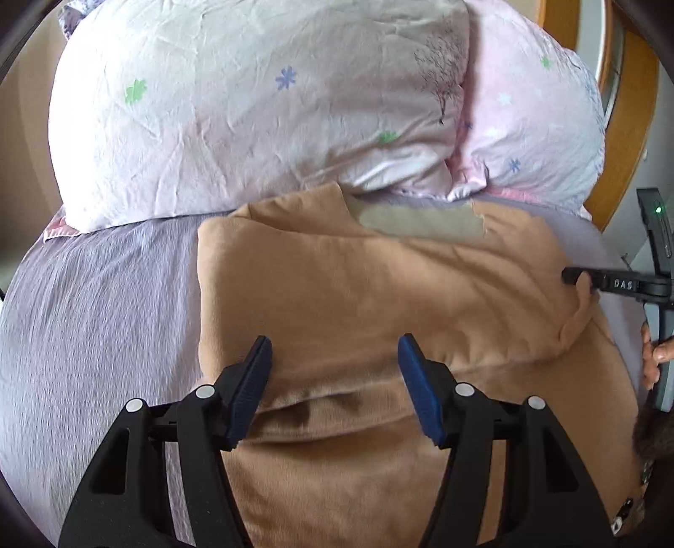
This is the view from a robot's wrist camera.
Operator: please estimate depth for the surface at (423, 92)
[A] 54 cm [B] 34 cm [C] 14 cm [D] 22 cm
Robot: [D] 22 cm
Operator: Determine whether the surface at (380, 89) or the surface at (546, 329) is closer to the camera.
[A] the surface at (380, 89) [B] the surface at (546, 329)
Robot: [B] the surface at (546, 329)
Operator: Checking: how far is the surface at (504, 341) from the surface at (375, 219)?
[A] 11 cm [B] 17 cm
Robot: [B] 17 cm
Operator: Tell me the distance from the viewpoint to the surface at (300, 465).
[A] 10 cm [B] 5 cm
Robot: [A] 10 cm
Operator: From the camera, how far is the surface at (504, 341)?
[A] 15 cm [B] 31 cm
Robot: [A] 15 cm
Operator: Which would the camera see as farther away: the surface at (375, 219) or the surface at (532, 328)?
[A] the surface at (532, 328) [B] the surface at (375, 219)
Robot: [B] the surface at (375, 219)
